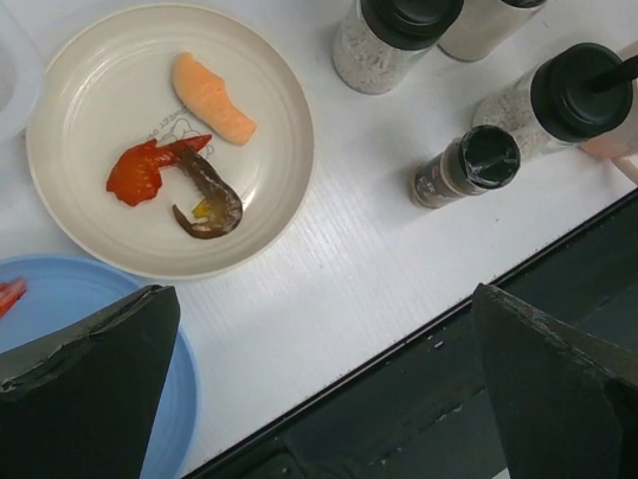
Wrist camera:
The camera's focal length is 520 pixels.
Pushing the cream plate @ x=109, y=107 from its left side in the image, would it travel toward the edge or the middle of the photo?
the middle

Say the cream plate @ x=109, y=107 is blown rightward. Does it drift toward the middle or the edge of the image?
the middle

